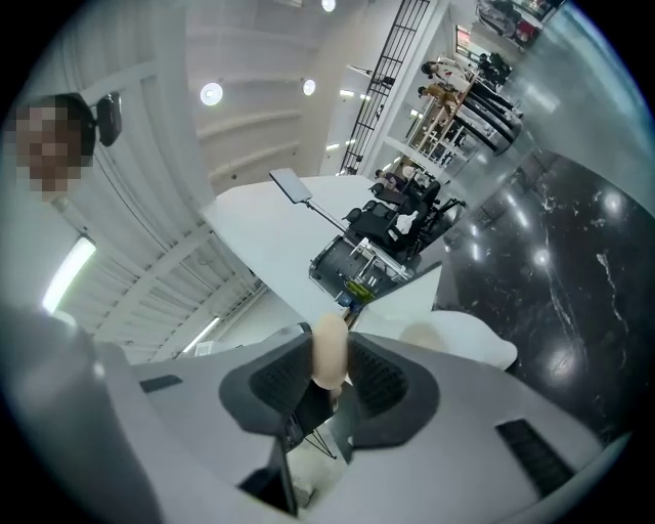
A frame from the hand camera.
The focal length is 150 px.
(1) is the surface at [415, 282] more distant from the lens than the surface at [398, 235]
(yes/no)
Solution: No.
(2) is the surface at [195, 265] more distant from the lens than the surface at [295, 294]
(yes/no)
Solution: Yes.
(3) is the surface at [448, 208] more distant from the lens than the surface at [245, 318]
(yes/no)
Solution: No.
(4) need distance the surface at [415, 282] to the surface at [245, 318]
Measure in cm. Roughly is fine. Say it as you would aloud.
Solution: Five hundred thirty-one centimetres.
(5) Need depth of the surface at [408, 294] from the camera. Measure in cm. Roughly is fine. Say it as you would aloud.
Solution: Forty-three centimetres.
